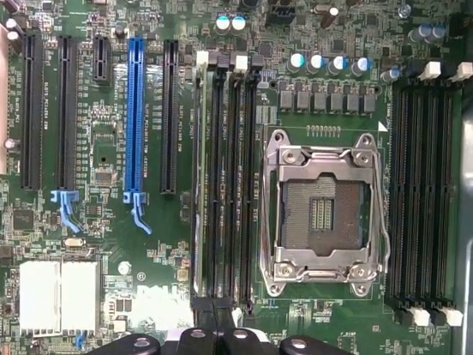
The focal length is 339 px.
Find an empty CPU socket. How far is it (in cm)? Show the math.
Position in the image: (323, 212)
Edges: (323, 280), (324, 146)
Size in pixels = sqrt((324 - 323)**2 + (280 - 146)**2) = 134 px
Actual size ~ 8.3 cm
Depth = focal length * actual size / size in pixels = 339 * 8.3 / 134 = 21.0 cm
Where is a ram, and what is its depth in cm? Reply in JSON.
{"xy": [200, 181], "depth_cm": 20.5}
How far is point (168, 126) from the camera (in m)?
0.20
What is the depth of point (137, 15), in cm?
20.3
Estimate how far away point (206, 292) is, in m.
0.21
